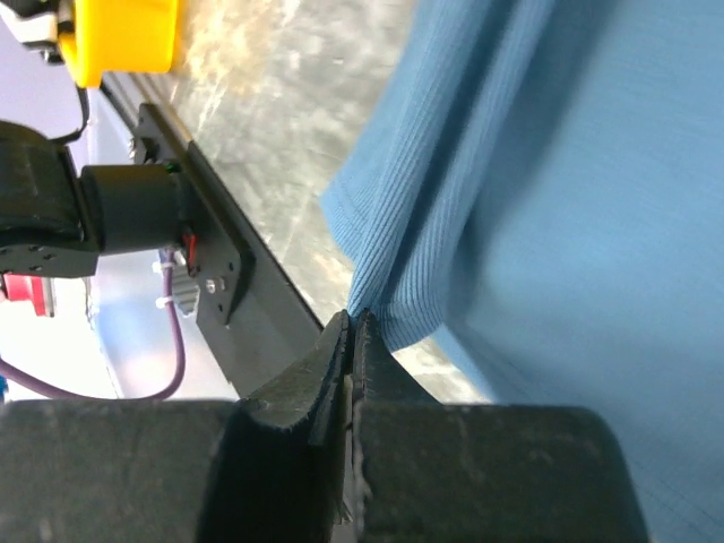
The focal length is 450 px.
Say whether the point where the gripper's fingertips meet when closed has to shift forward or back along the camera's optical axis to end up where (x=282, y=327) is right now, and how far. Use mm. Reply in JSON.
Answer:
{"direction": "forward", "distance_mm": 118}

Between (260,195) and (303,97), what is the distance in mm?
70

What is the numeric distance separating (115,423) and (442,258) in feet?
0.38

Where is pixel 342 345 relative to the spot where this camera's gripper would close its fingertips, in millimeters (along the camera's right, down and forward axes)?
(-2, 1, -37)

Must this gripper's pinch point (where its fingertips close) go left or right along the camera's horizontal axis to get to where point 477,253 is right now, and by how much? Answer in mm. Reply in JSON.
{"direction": "right", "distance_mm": 42}

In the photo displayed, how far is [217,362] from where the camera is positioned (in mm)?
347

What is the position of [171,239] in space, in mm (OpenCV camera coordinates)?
(-146, -22, 323)

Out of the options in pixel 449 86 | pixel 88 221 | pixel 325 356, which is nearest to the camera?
pixel 325 356

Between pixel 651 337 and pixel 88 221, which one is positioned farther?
pixel 88 221

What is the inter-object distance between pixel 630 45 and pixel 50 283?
1353 mm

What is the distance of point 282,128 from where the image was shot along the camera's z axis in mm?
235

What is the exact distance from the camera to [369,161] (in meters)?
0.18

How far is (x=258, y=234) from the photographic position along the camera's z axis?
10.90 inches

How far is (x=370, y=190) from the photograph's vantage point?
6.98 inches

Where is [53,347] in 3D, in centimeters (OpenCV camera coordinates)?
(-85.4, 21.2, 118.2)

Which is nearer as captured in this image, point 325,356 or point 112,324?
point 325,356

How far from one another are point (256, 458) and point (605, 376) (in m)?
0.12

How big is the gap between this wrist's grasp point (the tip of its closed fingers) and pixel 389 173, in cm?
5.1

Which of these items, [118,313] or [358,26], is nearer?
[358,26]

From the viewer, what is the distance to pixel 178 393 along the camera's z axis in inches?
17.42

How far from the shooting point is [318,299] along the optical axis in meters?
0.24

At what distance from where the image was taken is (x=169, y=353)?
1.517ft

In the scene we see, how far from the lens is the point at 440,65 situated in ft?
0.41

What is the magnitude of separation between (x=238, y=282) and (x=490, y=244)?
7.33 inches

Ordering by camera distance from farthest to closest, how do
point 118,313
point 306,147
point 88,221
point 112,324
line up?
point 112,324, point 118,313, point 88,221, point 306,147

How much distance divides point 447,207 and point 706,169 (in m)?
0.06

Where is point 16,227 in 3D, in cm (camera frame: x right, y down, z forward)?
(-19.4, -2.3, 24.0)
